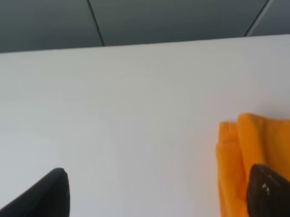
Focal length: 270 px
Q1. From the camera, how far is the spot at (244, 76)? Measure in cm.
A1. Roughly 46.7 centimetres.

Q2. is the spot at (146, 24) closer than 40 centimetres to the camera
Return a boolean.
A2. False

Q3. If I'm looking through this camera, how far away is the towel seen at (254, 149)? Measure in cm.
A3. Roughly 38.5 centimetres.

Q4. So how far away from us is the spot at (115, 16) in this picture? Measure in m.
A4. Roughly 0.533 metres.

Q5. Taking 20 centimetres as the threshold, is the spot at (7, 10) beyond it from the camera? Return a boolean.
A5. True

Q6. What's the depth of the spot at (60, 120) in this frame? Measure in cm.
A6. Roughly 44.2 centimetres.

